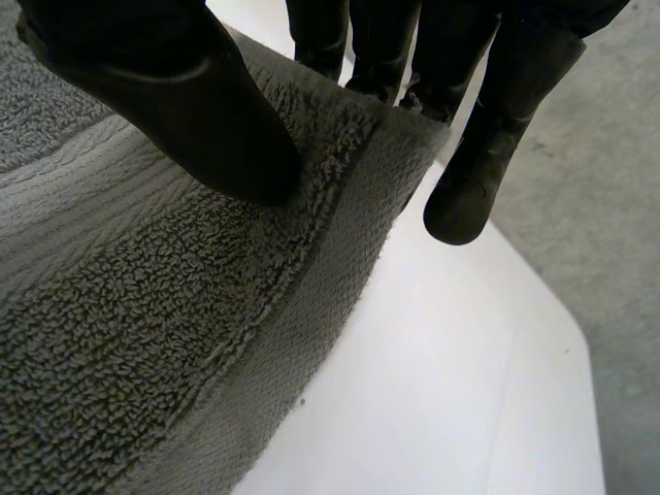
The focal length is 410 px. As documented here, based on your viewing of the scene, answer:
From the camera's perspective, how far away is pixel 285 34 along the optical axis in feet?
1.89

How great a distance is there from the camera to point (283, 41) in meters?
0.56
